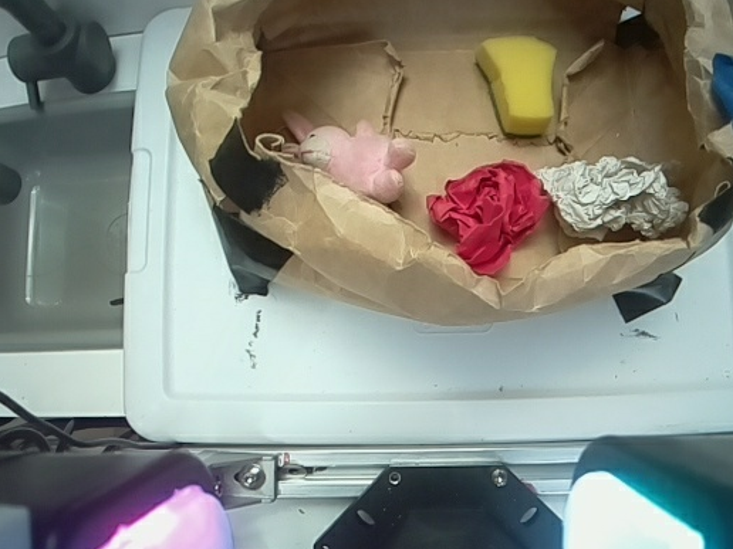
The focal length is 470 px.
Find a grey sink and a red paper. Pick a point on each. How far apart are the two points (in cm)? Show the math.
Grey sink: pixel (34, 240), depth ≈ 31.9 cm
Red paper: pixel (489, 210), depth ≈ 24.0 cm
Offset across the image ≈ 30.2 cm
Depth offset = 31.9 - 24.0 = 7.9 cm
Total distance = √(offset across the image² + depth offset²) = √(30.2² + 7.9²) = 31.2 cm
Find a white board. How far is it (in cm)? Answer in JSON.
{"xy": [446, 373], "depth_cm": 28.1}
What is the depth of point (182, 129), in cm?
19.6
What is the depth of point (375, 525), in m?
0.247
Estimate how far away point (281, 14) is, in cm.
27.1
